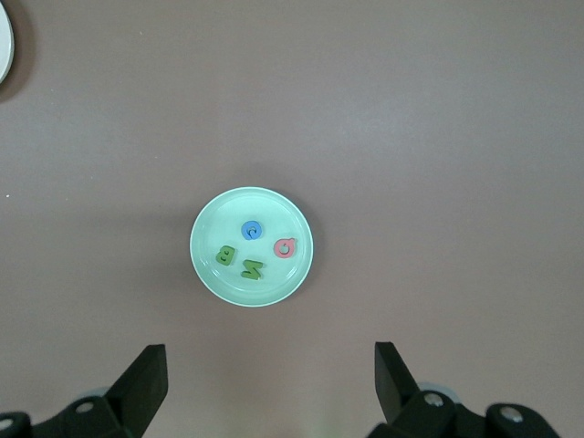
The Euclidean distance from the gripper fingertips to the pale mint green plate at pixel x=207, y=272 is 17.4 inches.
